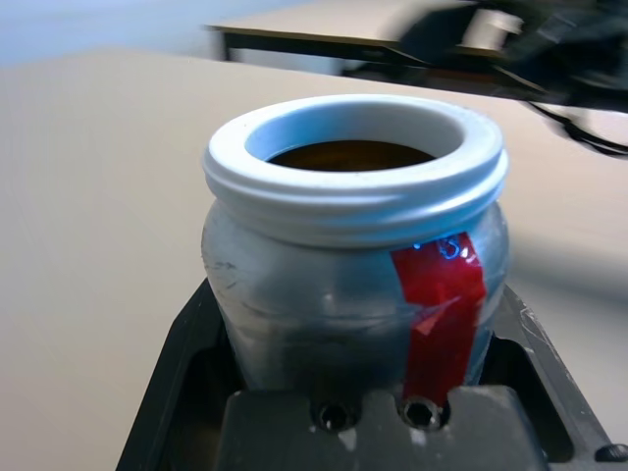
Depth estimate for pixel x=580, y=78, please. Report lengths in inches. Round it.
9 inches
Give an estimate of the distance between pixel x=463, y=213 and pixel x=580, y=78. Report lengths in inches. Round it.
9 inches
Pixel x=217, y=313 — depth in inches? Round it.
3 inches
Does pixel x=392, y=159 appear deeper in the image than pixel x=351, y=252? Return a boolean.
true
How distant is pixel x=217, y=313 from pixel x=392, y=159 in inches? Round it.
2 inches
